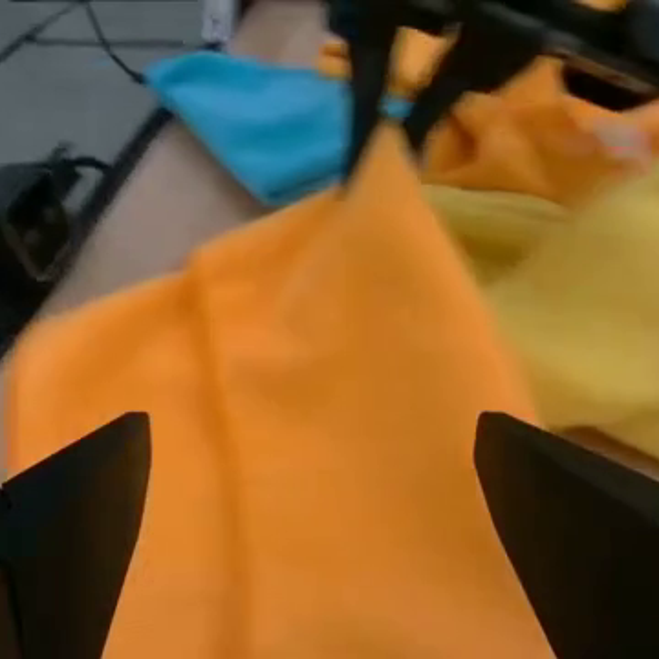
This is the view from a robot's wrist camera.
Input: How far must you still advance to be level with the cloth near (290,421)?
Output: Looks like 9.0 centimetres.
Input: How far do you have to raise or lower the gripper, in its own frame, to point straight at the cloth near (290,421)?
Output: You'd move 4.8 centimetres down.
